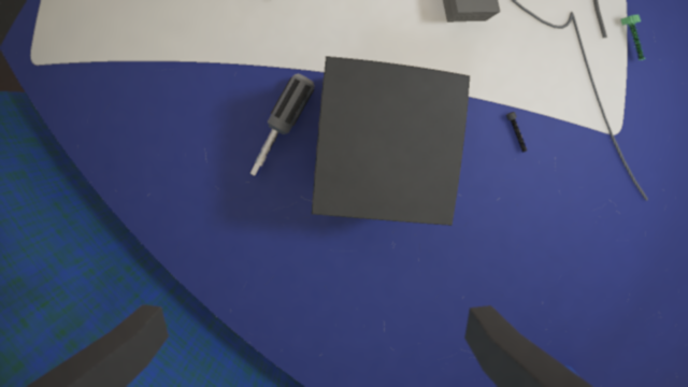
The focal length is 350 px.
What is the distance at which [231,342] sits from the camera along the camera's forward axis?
1.375 feet

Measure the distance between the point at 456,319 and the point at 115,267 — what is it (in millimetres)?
384

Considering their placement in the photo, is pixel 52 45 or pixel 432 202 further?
pixel 52 45

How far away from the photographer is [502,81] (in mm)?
284

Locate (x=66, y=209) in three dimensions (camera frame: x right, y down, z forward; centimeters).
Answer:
(-33.4, 1.9, 32.8)

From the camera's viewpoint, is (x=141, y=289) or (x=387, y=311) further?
(x=141, y=289)

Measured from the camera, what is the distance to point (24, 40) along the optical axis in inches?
10.17

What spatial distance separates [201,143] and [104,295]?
19.9 cm

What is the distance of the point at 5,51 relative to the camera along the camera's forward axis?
0.847 ft

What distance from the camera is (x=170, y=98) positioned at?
28.1 centimetres

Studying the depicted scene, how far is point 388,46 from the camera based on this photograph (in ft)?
0.909

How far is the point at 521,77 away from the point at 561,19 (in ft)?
0.279

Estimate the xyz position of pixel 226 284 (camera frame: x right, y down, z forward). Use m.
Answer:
(-0.113, 0.087, 0.314)

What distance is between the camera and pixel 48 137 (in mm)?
371

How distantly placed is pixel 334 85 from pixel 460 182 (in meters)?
0.160

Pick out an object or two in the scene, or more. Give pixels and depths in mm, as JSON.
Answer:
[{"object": "screwdriver", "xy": [285, 114], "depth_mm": 267}, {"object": "box", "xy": [389, 141], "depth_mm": 205}, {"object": "bolt", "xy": [516, 130], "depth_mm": 287}]

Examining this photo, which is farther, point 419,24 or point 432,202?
point 419,24

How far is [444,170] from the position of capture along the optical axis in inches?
8.22
